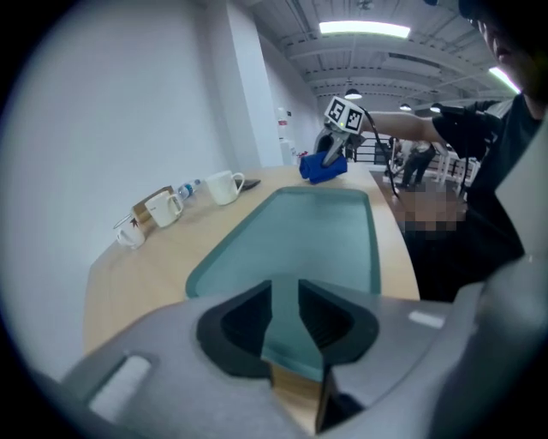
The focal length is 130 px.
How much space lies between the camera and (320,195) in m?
0.32

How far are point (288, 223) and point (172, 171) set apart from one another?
832 mm

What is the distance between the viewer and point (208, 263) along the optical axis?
0.649 feet

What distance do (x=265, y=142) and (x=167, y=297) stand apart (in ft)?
4.09

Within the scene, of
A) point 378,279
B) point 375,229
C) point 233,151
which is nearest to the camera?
point 378,279

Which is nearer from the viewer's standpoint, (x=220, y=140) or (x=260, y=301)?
(x=260, y=301)

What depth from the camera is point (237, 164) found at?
3.744ft

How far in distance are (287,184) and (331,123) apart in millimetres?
232

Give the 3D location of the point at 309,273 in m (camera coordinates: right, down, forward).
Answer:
(0.042, 0.071, 0.158)

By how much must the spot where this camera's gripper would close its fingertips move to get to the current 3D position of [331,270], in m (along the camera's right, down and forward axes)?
(0.063, 0.014, 0.044)

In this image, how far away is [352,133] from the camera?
27.7cm

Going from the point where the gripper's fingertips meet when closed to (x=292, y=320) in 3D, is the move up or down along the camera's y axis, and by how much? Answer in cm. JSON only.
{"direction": "down", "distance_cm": 5.3}

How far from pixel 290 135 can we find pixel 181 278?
2.71 meters

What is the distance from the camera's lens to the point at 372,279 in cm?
13.0

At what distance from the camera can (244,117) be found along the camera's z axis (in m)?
0.87

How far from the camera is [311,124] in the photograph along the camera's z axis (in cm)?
325.7

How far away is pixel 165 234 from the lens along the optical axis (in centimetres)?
30.6

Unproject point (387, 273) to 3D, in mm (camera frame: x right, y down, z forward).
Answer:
(140, 70, 127)

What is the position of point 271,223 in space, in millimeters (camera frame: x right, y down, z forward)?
(-11, 9, 264)

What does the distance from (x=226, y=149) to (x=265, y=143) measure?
0.35 m

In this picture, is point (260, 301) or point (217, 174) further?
point (217, 174)

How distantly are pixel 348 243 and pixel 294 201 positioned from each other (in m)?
0.17

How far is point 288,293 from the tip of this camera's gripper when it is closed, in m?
0.05

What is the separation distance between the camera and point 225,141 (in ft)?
3.18

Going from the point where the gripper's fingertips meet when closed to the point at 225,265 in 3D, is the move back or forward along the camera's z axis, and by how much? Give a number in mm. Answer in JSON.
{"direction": "forward", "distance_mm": 82}

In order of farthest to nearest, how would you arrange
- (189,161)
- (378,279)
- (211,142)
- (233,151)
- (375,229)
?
(233,151) > (211,142) > (189,161) > (375,229) > (378,279)

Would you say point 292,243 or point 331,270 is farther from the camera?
point 292,243
